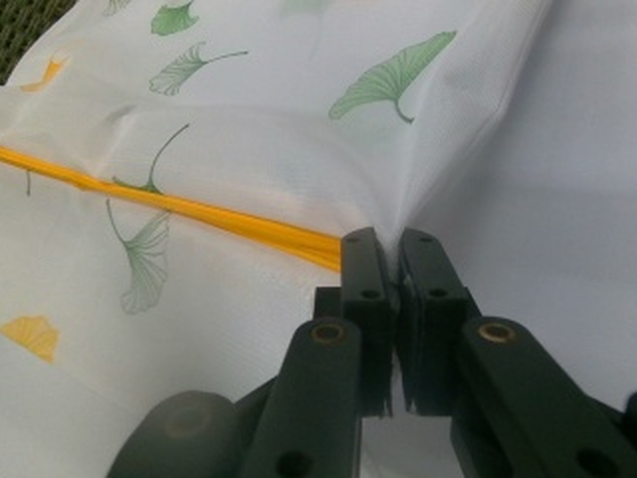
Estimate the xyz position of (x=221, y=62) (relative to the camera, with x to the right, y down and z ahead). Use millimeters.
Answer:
(-55, -101, 252)

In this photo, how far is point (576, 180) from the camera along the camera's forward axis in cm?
14.0

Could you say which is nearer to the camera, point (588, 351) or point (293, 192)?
point (588, 351)

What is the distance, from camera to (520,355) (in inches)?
2.47

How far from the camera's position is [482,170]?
0.160 m

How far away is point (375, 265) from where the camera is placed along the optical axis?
9.0 cm

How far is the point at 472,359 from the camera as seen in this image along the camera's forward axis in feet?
0.213

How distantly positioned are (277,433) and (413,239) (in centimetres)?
6.1

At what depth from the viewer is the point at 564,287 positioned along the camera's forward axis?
13.3 centimetres

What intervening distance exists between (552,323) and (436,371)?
7.6 cm

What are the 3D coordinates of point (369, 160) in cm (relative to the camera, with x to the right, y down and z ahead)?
(2.0, -3.0, 16.6)

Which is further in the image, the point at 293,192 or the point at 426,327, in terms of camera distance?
the point at 293,192

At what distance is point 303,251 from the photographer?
0.156 meters

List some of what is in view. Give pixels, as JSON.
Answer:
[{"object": "fabric", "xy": [325, 150]}]

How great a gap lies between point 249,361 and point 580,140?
0.463 ft

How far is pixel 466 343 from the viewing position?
0.067 metres

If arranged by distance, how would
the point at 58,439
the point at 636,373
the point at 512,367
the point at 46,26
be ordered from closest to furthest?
the point at 512,367 < the point at 636,373 < the point at 58,439 < the point at 46,26

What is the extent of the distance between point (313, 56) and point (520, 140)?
11.9 cm
